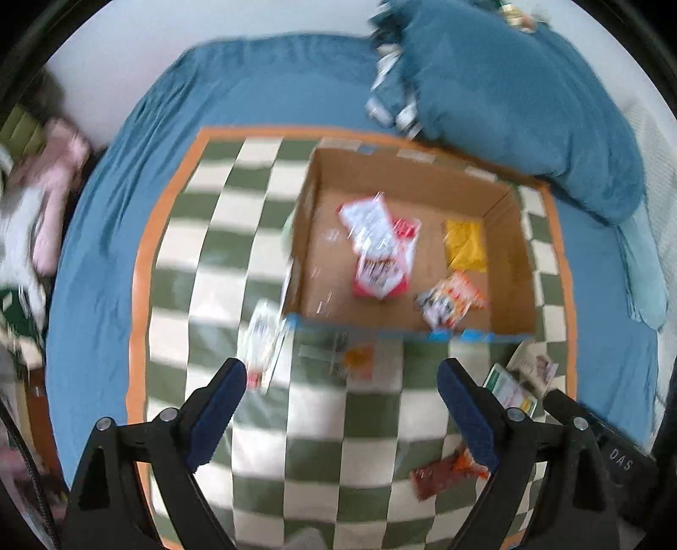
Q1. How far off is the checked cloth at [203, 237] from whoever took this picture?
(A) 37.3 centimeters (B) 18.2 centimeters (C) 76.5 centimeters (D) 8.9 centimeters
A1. A

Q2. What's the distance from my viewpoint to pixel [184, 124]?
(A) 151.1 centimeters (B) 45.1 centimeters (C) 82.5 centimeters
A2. B

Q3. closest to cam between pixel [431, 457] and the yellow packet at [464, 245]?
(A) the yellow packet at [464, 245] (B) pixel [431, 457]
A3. B

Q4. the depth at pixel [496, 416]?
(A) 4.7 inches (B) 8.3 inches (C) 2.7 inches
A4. C

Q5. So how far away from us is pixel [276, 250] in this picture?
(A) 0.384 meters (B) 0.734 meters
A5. A

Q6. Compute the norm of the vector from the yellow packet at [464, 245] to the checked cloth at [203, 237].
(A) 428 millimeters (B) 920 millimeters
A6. A

